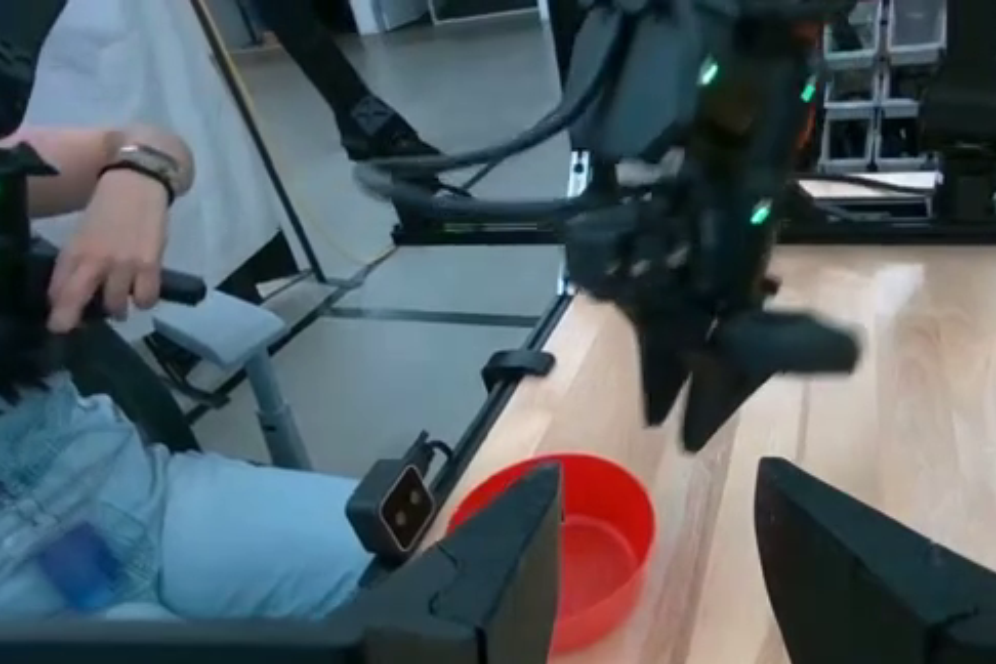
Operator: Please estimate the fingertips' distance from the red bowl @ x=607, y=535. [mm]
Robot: 308 mm.
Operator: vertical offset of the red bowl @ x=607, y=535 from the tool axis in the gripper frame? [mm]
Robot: Down: 181 mm.
